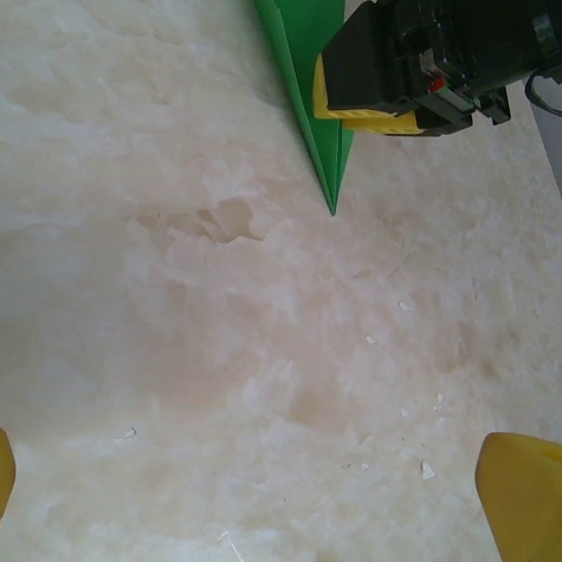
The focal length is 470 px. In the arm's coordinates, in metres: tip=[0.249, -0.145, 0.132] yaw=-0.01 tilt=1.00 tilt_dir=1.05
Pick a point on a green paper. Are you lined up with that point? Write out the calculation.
Green paper: pixel (299, 23)
Where the gripper would land if lowered straight down: (59, 458)
Offset right in the picture ≈ 0.115 m
Offset up in the picture ≈ 0.292 m
Picture right, in the arm's axes = (cos(yaw), sin(yaw)) = (cos(-0.01), sin(-0.01)) = (1.000, -0.010)
Picture up, in the arm's axes = (-sin(yaw), cos(yaw)) = (0.010, 1.000)
Move = offset right × picture right + offset up × picture up = 0.115 × (1.000, -0.010) + 0.292 × (0.010, 1.000) = (0.118, 0.291) m
Goal = tip + move = (0.249, -0.145) + (0.118, 0.291) = (0.367, 0.146) m
Distance to move = √(0.118² + 0.291²) = 0.314 m
Lined up (within 0.02 m)? 0.314 ≥ 0.02, so no
